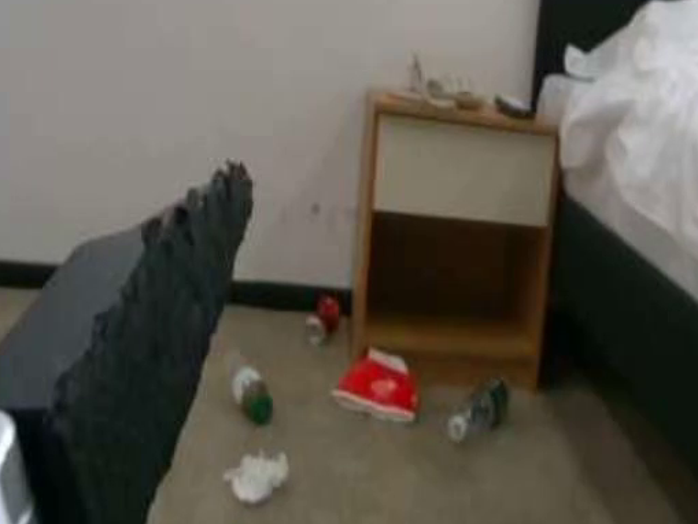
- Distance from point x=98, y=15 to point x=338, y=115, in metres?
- 0.553 metres
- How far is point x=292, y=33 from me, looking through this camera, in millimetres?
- 1595 millimetres
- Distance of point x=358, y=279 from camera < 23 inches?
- no
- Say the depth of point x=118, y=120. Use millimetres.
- 1632 millimetres
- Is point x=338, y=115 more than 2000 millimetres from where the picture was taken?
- no
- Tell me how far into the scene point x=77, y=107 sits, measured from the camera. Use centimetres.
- 162.6 centimetres
